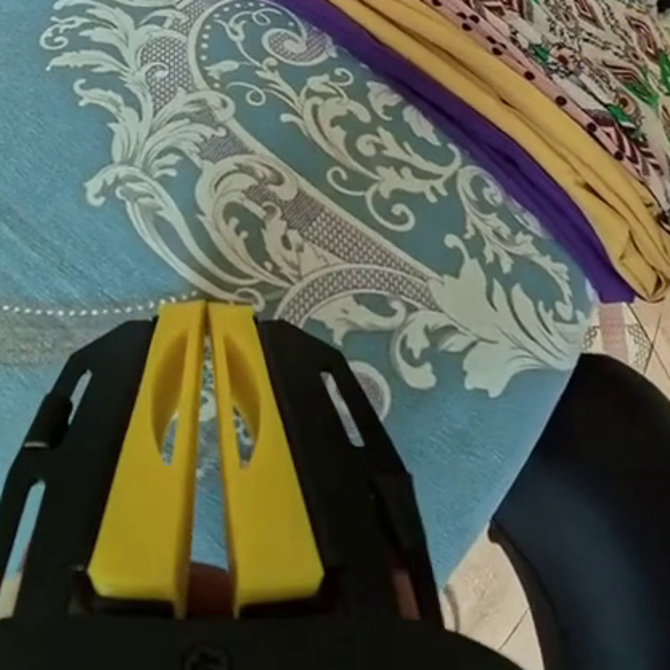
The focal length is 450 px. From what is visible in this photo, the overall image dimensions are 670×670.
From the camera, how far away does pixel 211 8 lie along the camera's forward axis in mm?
233

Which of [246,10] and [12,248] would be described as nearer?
[12,248]

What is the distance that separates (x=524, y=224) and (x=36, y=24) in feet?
1.08

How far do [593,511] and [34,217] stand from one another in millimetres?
354

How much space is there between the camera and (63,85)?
0.19 meters

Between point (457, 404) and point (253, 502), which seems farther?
point (457, 404)

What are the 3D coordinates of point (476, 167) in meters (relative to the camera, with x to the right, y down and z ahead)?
(0.094, -0.103, 0.276)

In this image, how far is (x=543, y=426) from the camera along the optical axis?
0.26 m

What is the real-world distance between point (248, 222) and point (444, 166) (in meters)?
0.13

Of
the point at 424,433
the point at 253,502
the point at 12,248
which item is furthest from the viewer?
the point at 424,433

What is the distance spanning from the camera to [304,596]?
6.4cm

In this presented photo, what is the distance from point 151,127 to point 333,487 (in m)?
0.21

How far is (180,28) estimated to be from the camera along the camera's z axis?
0.22m

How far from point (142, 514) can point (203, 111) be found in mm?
218

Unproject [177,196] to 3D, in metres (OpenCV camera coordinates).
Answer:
(-0.076, -0.069, 0.207)

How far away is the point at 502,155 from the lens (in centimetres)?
27.4

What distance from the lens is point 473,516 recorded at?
23.7cm

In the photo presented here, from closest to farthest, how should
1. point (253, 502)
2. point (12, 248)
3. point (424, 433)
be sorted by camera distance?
point (253, 502)
point (12, 248)
point (424, 433)

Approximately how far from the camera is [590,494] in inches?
10.05

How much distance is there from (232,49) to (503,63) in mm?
174

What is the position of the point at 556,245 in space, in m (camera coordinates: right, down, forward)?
(0.151, -0.057, 0.289)

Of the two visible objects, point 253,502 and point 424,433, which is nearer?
point 253,502

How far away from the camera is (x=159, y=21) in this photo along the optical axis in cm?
21.9
